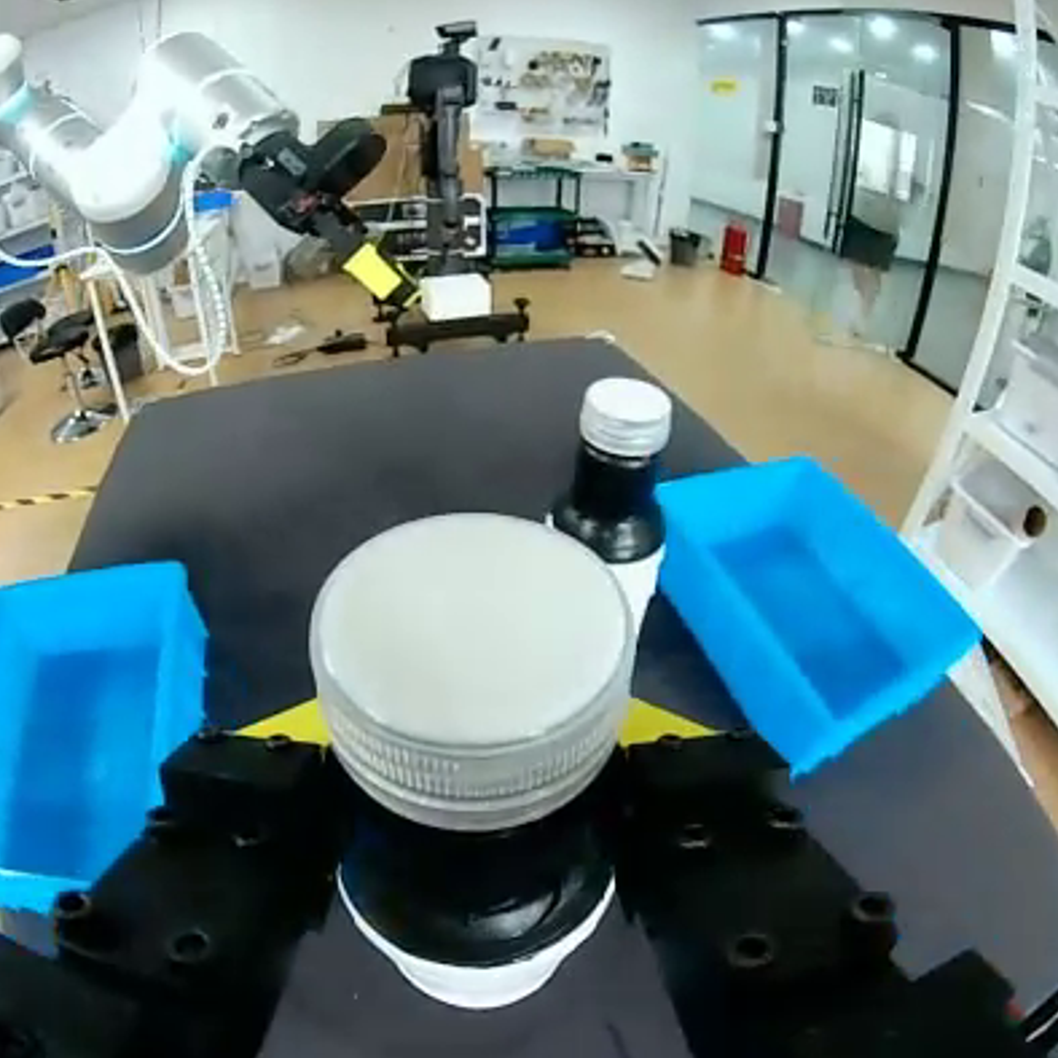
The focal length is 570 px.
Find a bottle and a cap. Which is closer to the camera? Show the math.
Bottle: at (605, 511), depth ≈ 26.3 cm
Cap: at (629, 412), depth ≈ 23.8 cm
Comparison: 23.8 < 26.3
Closer: cap
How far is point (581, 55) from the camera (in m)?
3.498
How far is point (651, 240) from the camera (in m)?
4.246
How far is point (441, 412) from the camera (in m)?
0.634
